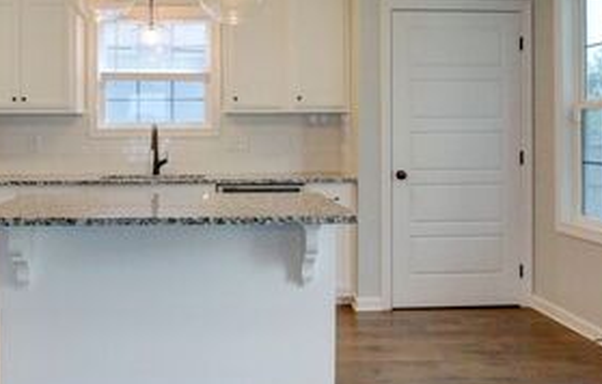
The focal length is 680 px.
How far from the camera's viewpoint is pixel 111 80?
5001mm

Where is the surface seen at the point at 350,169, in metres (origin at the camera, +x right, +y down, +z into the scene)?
(0.33, -0.17, 4.77)

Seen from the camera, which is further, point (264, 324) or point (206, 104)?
point (206, 104)

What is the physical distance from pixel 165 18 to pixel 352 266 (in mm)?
2274

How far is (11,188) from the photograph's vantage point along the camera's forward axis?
14.2 feet

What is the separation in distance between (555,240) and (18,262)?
3306mm

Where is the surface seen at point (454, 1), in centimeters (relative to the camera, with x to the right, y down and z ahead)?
(101, -129, 461)

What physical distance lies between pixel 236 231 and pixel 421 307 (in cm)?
226

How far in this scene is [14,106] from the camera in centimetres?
458

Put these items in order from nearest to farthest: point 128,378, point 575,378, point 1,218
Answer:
1. point 1,218
2. point 128,378
3. point 575,378

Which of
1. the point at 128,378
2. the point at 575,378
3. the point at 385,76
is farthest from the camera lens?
the point at 385,76

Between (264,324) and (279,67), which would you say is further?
(279,67)

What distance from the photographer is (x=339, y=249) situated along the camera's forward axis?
186 inches

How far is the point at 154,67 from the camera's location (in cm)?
501

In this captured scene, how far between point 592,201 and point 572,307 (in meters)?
0.65

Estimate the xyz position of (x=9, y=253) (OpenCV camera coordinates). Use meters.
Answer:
(-1.19, 0.25, 2.69)

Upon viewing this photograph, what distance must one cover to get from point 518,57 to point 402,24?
82 cm

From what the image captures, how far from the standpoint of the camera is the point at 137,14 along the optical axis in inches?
193

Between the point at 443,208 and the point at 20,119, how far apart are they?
3.11 meters

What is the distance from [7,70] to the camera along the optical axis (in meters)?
4.55

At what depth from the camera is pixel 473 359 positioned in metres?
3.75

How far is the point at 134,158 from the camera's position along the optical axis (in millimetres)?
5027

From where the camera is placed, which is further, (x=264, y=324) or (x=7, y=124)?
(x=7, y=124)
